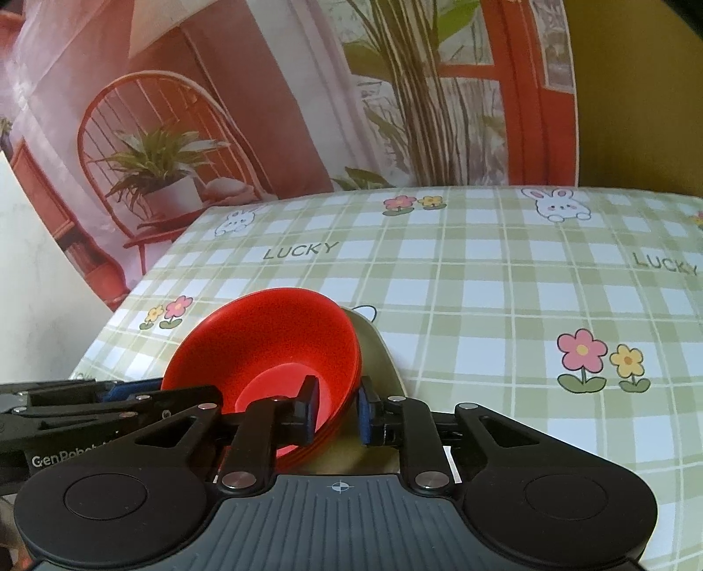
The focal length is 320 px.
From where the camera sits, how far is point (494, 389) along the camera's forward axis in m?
0.193

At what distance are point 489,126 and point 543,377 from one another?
0.336 metres

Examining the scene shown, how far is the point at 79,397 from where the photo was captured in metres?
0.149

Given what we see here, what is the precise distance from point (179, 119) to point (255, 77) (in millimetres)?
162

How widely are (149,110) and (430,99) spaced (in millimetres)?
455

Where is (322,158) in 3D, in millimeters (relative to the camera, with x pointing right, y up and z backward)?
(-20, 236, -478)

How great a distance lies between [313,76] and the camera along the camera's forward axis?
0.367m

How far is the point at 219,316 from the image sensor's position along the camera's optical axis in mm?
183

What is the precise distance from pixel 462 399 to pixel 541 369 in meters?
0.060

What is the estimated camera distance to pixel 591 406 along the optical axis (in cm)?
15.7

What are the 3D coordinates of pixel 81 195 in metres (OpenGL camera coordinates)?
(-0.606, 0.273, -0.582)

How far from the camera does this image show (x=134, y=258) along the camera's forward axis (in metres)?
0.746

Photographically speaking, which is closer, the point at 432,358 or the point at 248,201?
the point at 432,358

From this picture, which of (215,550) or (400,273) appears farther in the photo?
(400,273)

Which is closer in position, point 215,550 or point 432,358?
point 215,550

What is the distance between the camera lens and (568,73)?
9.67 inches

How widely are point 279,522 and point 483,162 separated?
1.573 ft

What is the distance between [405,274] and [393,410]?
214 millimetres

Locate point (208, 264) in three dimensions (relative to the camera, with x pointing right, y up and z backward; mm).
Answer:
(-170, 60, -419)

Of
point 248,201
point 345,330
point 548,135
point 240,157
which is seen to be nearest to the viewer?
point 345,330

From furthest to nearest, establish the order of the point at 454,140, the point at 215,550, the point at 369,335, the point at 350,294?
the point at 454,140
the point at 350,294
the point at 369,335
the point at 215,550

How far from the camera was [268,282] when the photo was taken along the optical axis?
35.0cm

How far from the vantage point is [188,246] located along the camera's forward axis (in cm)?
48.8
